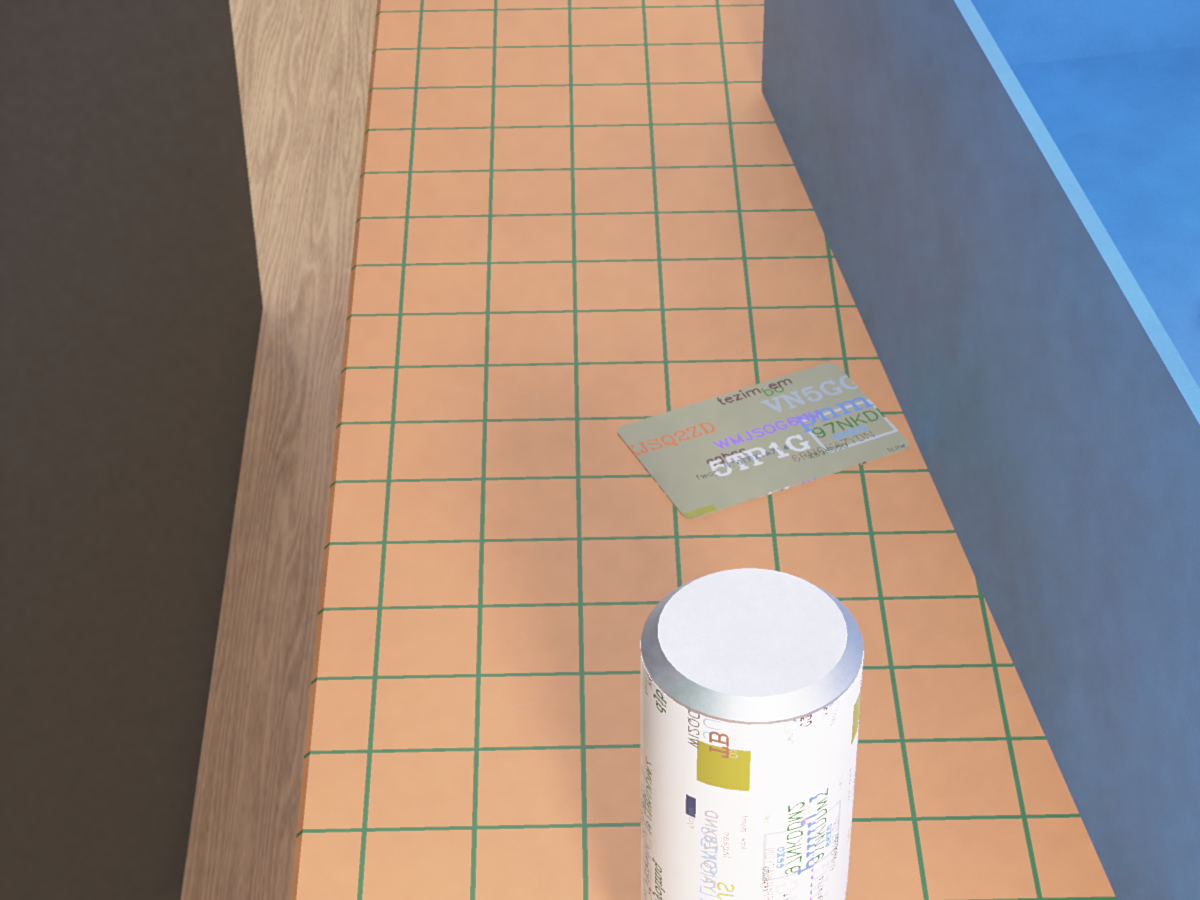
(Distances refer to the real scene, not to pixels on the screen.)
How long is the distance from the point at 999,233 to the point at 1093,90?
0.319 m

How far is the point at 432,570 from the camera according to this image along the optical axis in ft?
2.787

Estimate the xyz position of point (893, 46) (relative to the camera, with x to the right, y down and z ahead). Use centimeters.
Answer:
(9.6, -13.2, 86.6)

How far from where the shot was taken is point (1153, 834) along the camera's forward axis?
0.700 meters

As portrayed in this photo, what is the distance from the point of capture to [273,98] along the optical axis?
2.258m

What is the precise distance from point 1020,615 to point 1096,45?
1.211ft

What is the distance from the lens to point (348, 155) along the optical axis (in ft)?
7.173

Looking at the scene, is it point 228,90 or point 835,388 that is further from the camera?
point 228,90

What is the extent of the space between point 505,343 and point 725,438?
0.095 m

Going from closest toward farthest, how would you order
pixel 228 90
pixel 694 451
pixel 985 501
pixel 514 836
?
pixel 514 836
pixel 985 501
pixel 694 451
pixel 228 90

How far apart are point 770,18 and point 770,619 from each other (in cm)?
46.5

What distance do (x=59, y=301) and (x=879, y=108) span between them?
48.0 centimetres

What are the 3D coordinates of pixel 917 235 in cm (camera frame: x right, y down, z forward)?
(10.4, -7.0, 86.4)

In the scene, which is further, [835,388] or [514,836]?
[835,388]

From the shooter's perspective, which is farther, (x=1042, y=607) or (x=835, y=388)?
(x=835, y=388)

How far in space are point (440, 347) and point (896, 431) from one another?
16.6 centimetres

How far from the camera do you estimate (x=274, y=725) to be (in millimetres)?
1667

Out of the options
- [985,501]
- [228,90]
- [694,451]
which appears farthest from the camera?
[228,90]

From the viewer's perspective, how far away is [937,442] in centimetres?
87.0

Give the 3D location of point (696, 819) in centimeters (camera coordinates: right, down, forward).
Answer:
(2.3, 8.9, 63.6)

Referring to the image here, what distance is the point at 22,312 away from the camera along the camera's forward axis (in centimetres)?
114.2

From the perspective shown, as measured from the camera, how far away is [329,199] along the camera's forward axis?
7.005ft

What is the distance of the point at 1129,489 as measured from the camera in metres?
0.686
